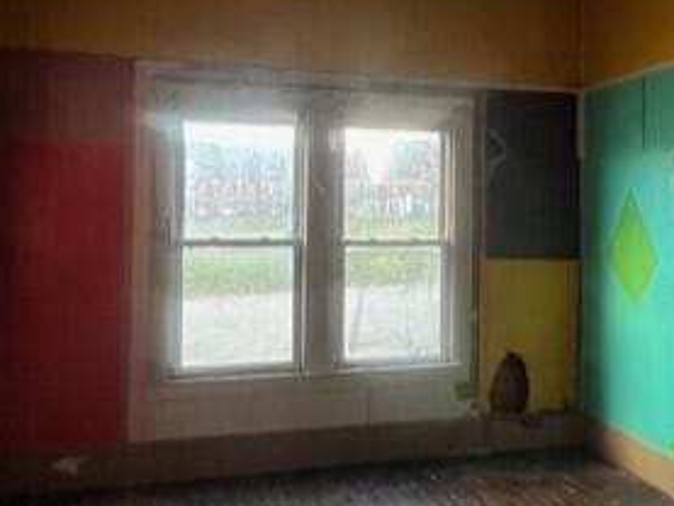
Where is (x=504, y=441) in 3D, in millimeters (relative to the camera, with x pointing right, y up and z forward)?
(1009, -1111, 4563)

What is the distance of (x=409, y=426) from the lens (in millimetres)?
4451

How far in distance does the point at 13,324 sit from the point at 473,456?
2588 millimetres

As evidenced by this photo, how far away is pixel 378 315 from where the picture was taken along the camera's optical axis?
14.7ft

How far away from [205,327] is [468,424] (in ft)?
5.33

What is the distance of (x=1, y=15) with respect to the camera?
3.85 meters

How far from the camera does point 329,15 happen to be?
422 centimetres

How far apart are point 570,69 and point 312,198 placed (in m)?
1.79

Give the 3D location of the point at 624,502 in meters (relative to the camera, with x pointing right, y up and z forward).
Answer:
(1.42, -1.22, 3.75)

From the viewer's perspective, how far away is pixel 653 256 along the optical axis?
3.89 m

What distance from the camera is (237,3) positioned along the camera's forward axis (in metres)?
4.10

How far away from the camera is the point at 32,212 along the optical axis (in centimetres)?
391

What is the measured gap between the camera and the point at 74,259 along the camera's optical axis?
156 inches

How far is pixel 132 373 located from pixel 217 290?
0.60m

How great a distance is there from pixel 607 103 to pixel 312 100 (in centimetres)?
170

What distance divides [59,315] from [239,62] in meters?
1.59

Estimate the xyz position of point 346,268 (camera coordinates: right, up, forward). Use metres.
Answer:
(0.07, -0.08, 4.40)

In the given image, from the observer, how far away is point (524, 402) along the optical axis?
180 inches
